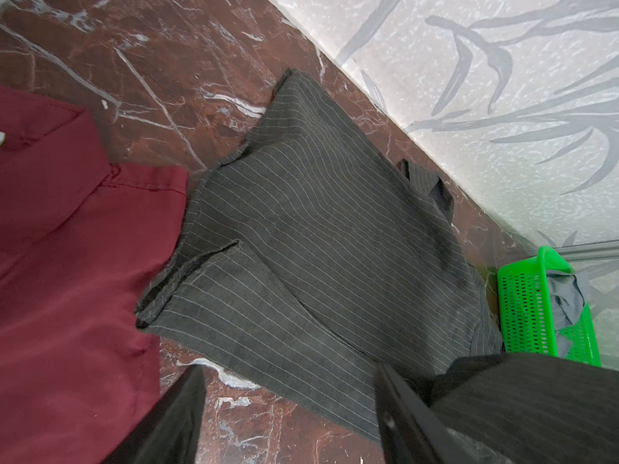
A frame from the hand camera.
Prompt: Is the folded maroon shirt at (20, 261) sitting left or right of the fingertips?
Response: left

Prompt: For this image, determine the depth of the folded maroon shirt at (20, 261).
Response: 7.0 inches

